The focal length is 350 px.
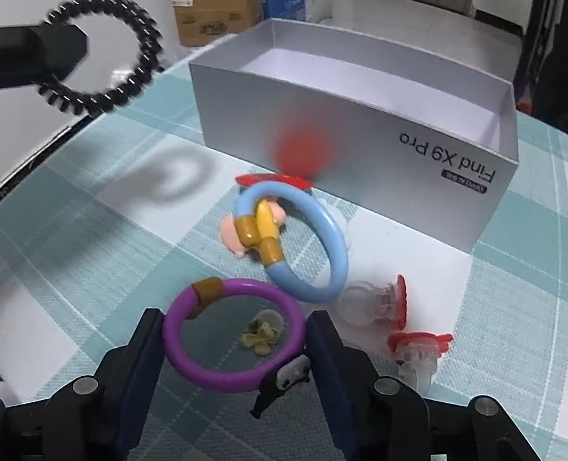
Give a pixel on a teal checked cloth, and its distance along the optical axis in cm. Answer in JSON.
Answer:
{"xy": [128, 242], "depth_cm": 17.6}

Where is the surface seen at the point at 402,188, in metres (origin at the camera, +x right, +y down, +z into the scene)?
(0.059, -0.021, 0.167)

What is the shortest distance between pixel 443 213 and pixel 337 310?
7.2 cm

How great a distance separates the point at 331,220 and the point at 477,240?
89 millimetres

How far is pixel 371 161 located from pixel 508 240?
0.099 metres

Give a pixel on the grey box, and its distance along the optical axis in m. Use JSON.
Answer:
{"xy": [354, 118], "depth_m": 0.153}

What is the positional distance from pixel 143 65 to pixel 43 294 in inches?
5.15

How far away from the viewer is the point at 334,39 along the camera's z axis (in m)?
0.221

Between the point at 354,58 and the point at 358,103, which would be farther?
the point at 354,58

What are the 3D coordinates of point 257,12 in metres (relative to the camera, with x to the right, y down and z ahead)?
(-0.066, -0.717, 0.984)

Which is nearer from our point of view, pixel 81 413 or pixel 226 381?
pixel 81 413

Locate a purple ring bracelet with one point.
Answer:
[235, 335]

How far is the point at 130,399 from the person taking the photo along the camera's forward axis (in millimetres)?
72

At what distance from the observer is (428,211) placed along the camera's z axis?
0.549ft

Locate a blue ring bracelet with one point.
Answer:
[308, 242]

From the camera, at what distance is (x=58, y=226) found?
0.182 m

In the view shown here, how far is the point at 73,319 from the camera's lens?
145mm

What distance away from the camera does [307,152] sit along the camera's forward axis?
0.605 ft

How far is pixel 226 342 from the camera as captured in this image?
5.61 inches

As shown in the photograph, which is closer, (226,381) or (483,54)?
(226,381)

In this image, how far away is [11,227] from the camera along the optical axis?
181 millimetres
